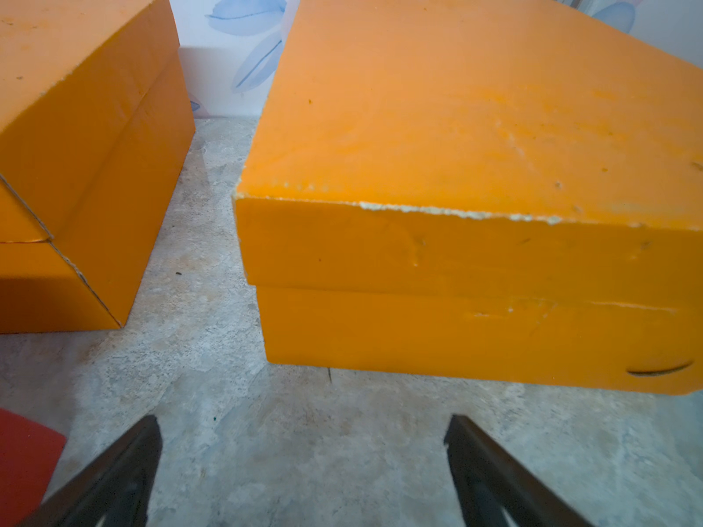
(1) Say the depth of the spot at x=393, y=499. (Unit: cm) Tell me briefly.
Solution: In camera coordinates, the spot at x=393, y=499 has a depth of 14.3 centimetres.
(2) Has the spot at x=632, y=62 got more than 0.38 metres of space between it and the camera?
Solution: no
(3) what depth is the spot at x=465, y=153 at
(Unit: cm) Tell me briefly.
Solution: The z-distance from the camera to the spot at x=465, y=153 is 11.1 centimetres.
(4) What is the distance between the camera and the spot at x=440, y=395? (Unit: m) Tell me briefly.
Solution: Measured from the camera, the spot at x=440, y=395 is 0.178 metres away.
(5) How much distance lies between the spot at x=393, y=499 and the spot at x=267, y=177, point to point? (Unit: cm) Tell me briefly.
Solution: The spot at x=393, y=499 and the spot at x=267, y=177 are 14.7 centimetres apart.
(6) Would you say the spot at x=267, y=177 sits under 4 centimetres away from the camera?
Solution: no
